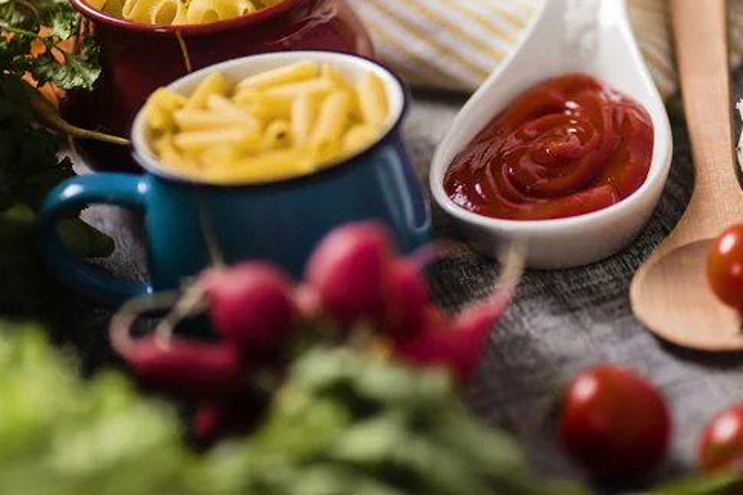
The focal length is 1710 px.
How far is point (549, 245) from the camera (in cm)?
51.0
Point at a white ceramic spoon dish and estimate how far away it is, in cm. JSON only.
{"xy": [549, 54], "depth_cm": 58.7}
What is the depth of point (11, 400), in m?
0.380
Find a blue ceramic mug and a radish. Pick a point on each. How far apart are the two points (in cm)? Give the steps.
Blue ceramic mug: pixel (242, 206), depth ≈ 45.7 cm
Radish: pixel (176, 356), depth ≈ 41.7 cm
Difference in the image plane ≈ 3.8 cm
Depth difference = 45.7 − 41.7 = 4.0 cm
Total distance = √(difference in the image plane² + depth difference²) = √(3.8² + 4.0²) = 5.5 cm
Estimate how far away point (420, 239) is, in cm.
49.0
